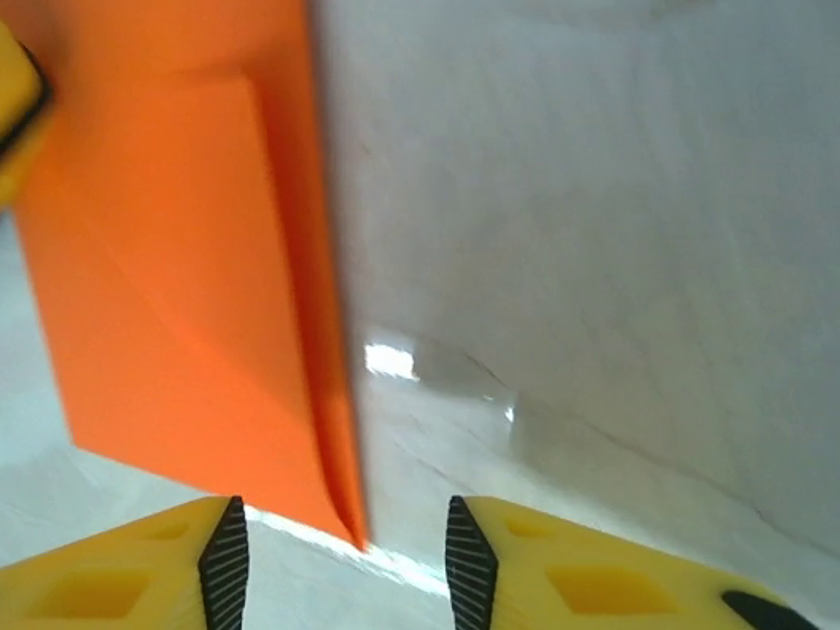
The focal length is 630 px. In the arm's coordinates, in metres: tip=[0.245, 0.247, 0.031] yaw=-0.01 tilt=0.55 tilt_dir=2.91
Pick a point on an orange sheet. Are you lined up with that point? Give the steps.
Orange sheet: at (175, 218)
Spot straight below the gripper: (414, 447)
Offset right in the image ~ -0.053 m
Offset up in the image ~ 0.036 m
Image right, in the arm's axes = (cos(yaw), sin(yaw)) = (cos(-0.01), sin(-0.01)) = (1.000, -0.010)
Image up, in the arm's axes = (-sin(yaw), cos(yaw)) = (0.010, 1.000)
Move = offset right * image right + offset up * image up = -0.053 * (1.000, -0.010) + 0.036 * (0.010, 1.000) = (-0.053, 0.037) m
Target = tip + move = (0.245, 0.247) + (-0.053, 0.037) = (0.192, 0.284) m
Distance to move = sqrt((-0.053)**2 + 0.037**2) = 0.065 m
Lined up (within 0.02 m)? 0.065 >= 0.02, so no
